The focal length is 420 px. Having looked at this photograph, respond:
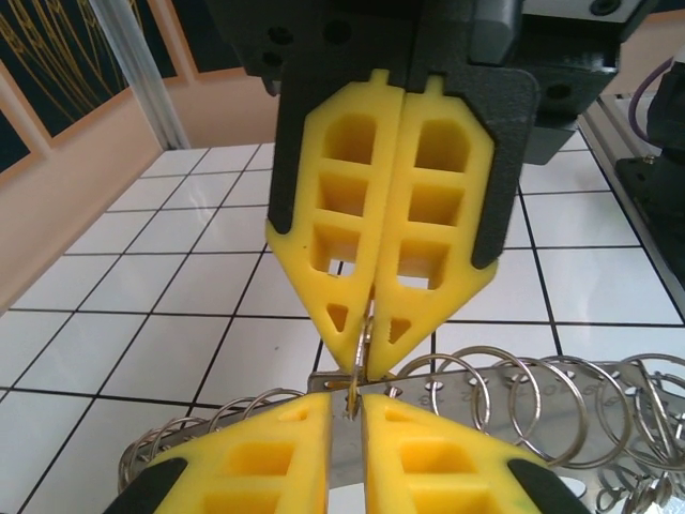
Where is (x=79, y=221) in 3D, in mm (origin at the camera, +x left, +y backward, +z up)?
(397, -639, 58)

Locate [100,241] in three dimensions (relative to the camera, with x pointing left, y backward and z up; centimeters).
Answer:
(33.5, -58.5, 2.5)

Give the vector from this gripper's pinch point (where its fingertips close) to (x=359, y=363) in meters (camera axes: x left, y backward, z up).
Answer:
(-0.003, -0.006, 0.010)

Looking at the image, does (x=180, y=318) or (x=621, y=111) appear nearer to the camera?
(x=180, y=318)

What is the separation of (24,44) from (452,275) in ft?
2.371

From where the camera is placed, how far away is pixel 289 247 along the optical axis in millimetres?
96

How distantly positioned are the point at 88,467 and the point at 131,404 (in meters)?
0.056

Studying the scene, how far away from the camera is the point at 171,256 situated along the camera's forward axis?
0.530 meters

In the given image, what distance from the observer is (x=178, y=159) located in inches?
29.68

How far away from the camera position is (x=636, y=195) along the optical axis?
45.7 centimetres

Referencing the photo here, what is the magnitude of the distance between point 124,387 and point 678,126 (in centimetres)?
54.4

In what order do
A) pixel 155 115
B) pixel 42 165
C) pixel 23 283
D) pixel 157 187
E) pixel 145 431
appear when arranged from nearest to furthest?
pixel 145 431 → pixel 23 283 → pixel 42 165 → pixel 157 187 → pixel 155 115

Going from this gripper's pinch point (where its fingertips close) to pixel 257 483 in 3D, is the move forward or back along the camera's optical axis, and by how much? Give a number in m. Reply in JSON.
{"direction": "back", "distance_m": 0.034}

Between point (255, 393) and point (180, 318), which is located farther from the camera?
point (180, 318)

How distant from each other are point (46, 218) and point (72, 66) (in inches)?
9.56

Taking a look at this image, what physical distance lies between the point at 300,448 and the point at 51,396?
16.82 inches

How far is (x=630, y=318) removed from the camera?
0.351m

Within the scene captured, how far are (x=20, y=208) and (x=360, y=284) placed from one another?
64.0 centimetres

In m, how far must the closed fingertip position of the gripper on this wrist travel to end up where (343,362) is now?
0.011

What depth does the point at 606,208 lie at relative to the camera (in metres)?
0.461

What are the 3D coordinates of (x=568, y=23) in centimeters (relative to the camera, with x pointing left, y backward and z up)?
(-5.5, -10.2, 5.7)

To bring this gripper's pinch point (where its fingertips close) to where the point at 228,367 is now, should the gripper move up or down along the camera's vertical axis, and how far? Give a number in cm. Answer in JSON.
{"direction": "down", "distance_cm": 6.4}

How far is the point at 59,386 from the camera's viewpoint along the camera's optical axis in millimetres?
399

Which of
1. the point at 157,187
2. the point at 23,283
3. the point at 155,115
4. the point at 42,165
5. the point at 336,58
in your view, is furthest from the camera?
the point at 155,115

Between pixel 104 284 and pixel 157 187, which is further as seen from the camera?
pixel 157 187

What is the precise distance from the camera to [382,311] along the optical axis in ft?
0.316

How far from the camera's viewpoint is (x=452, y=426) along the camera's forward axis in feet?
0.247
